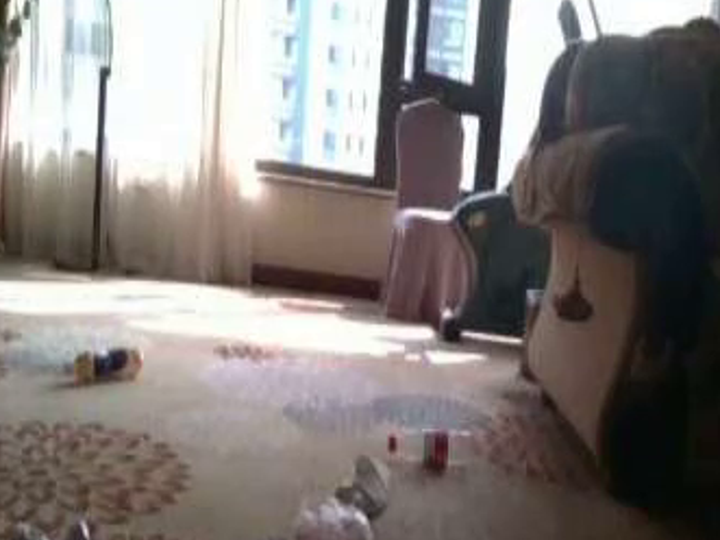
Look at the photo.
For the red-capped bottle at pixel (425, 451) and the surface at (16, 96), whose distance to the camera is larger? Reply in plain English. The surface at (16, 96) is farther.
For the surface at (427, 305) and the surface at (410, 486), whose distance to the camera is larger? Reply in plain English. The surface at (427, 305) is farther.
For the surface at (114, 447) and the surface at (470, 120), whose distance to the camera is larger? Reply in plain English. The surface at (470, 120) is farther.
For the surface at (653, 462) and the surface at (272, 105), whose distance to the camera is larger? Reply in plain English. The surface at (272, 105) is farther.
